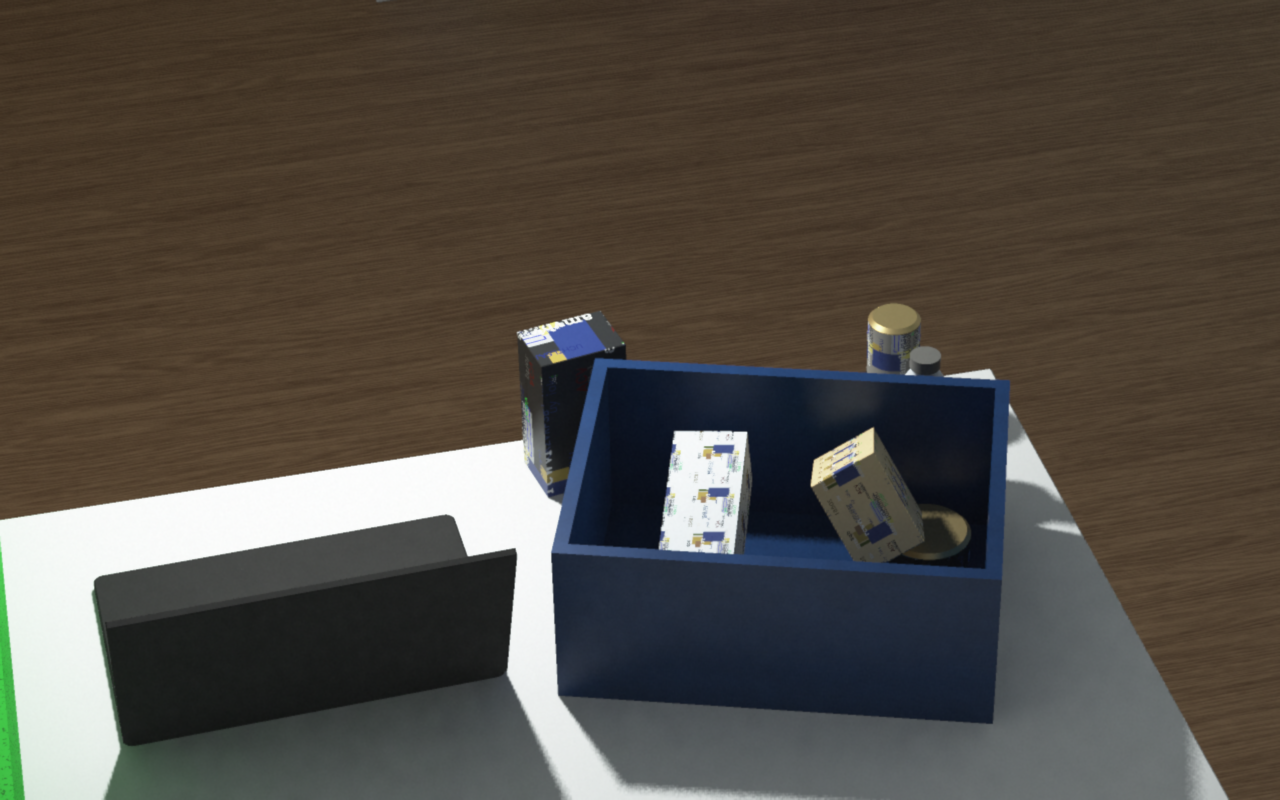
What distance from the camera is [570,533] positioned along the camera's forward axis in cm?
275.2

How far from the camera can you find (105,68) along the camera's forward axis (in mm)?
5447

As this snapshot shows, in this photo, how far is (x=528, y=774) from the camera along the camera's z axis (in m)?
2.746

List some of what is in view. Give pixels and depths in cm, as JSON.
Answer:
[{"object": "laptop", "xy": [303, 627], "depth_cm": 267.7}]

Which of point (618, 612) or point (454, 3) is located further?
point (454, 3)

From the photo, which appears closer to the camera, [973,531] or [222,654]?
[222,654]

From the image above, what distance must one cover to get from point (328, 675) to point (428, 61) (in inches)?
110.63

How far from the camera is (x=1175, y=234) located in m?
4.941

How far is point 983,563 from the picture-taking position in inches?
116.83

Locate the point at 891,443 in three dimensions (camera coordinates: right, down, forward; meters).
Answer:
(0.244, 0.042, 2.970)

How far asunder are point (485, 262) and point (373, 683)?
7.120 feet

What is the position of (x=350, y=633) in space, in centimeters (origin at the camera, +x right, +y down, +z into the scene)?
(-25.6, 20.6, 270.8)

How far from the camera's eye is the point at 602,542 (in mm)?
2995

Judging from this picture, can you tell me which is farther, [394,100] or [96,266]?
[394,100]

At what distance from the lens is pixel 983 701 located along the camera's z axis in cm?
277.2

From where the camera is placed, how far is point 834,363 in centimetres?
467.3

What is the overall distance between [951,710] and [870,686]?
7.7 cm

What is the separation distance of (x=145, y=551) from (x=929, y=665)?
79.6 cm
